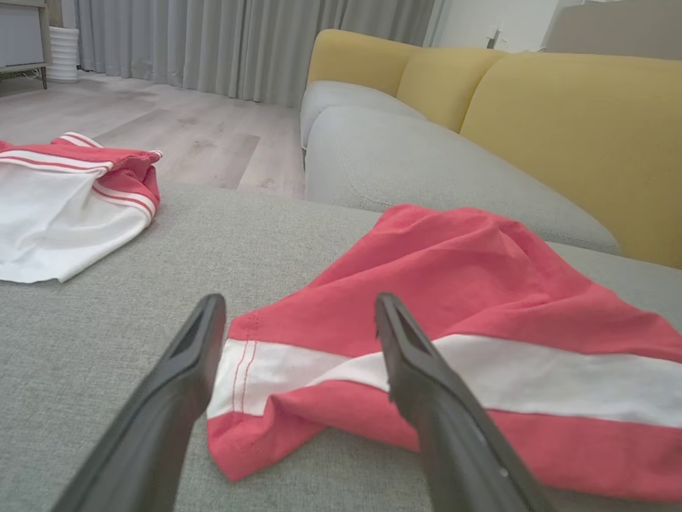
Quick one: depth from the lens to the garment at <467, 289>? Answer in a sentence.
The camera is separated from the garment at <467, 289> by 210 mm.

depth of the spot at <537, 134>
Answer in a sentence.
The picture puts the spot at <537, 134> at a depth of 1162 mm.

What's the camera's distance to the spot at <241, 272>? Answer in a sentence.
The spot at <241, 272> has a depth from the camera of 277 mm.

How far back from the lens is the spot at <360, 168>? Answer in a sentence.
The spot at <360, 168> is at a depth of 772 mm.

